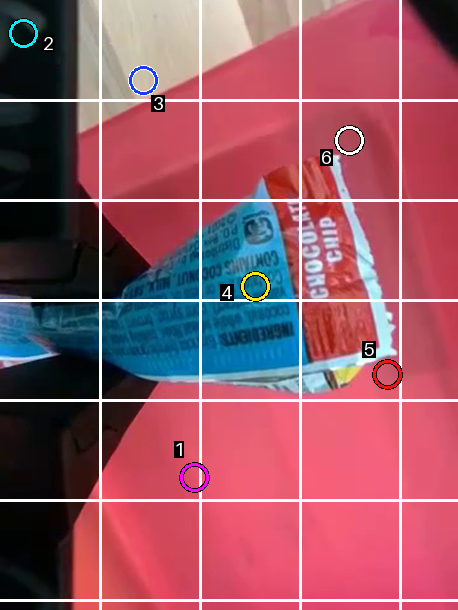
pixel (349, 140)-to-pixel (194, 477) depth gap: 2.5 in.
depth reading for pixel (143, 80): 5.5 in.
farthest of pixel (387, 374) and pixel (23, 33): Pixel (387, 374).
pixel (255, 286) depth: 2.5 in.
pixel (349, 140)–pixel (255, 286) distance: 3.8 in.
